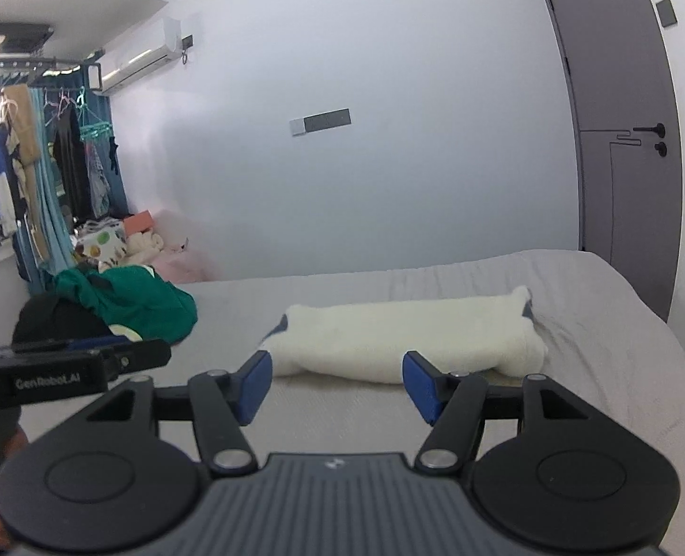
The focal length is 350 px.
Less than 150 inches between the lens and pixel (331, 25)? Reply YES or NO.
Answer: YES
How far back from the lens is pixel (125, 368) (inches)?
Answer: Somewhere near 8.4 inches.
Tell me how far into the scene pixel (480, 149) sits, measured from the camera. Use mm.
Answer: 1702 millimeters.
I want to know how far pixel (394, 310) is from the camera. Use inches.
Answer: The depth is 24.5 inches.
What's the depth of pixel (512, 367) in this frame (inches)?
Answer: 17.3 inches from the camera.
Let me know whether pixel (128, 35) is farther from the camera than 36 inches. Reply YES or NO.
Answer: YES
